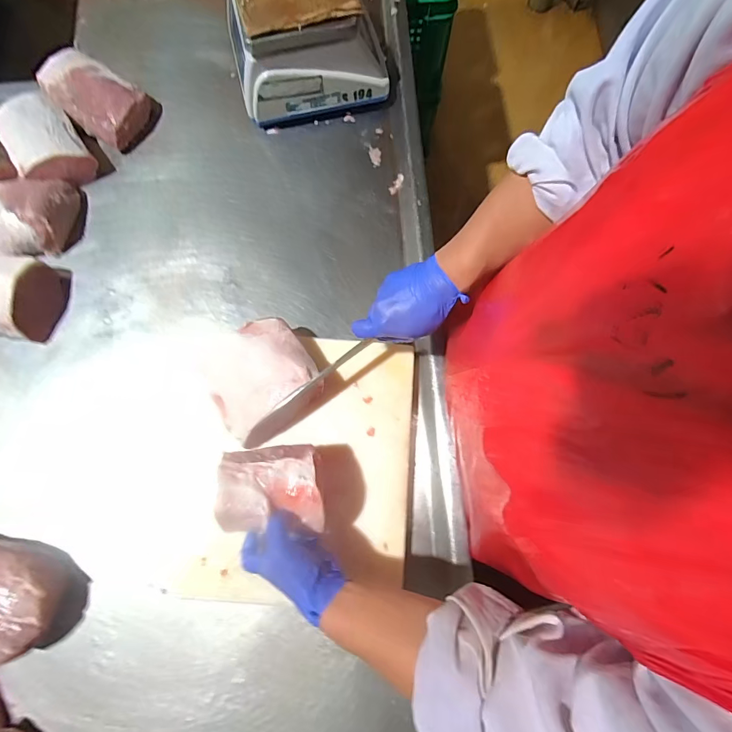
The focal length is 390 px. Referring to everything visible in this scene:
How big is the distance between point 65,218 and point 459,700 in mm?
833

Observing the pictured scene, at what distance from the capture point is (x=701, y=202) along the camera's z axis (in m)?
0.178

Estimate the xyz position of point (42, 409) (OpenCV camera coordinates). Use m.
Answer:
(-0.516, 0.069, 0.622)

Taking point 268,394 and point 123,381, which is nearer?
point 268,394

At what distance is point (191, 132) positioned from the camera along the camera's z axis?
2.380ft

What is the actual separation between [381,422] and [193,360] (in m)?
0.313

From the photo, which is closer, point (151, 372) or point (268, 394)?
point (268, 394)

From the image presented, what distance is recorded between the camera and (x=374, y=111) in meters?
0.745

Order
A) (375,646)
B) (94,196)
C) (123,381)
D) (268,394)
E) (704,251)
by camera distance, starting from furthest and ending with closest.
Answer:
(94,196) > (123,381) > (268,394) > (375,646) > (704,251)

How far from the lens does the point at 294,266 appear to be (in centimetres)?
66.1

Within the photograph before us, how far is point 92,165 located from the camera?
67.3 cm

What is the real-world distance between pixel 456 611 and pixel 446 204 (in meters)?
1.719

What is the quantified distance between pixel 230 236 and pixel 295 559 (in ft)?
1.723

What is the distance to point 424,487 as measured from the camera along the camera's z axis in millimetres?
588

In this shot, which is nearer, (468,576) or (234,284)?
(468,576)

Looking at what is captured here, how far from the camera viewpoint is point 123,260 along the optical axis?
0.663 metres

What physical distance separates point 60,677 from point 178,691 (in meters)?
0.166

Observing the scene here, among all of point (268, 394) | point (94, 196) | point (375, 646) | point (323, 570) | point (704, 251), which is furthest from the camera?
point (94, 196)

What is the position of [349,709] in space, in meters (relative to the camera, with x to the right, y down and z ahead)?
(-0.022, 0.449, 0.510)

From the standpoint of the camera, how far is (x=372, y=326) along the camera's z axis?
0.489 meters

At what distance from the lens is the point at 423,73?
1.186 metres

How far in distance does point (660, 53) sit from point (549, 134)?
0.378 feet

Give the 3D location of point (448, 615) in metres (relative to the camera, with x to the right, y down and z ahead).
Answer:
(0.070, 0.211, 0.330)
